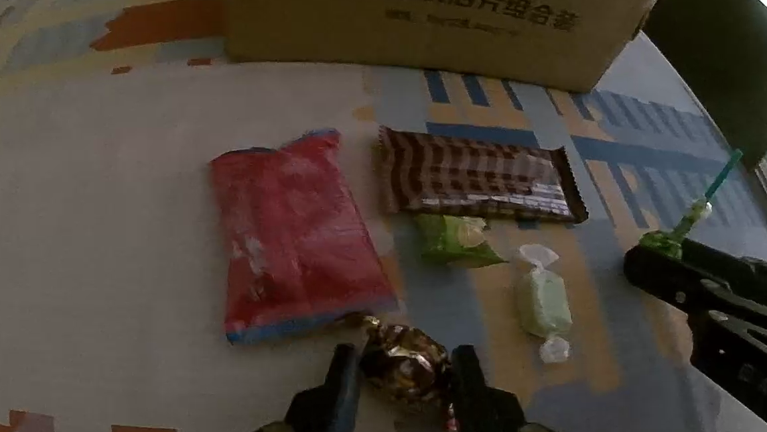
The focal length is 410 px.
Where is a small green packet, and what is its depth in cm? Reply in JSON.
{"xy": [453, 243], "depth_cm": 14.1}
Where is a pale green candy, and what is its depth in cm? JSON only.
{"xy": [542, 310], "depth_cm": 14.5}
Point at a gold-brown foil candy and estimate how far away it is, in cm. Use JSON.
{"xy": [406, 374], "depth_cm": 11.9}
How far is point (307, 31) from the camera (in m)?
0.185
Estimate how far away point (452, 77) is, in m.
0.222
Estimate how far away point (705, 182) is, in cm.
23.7
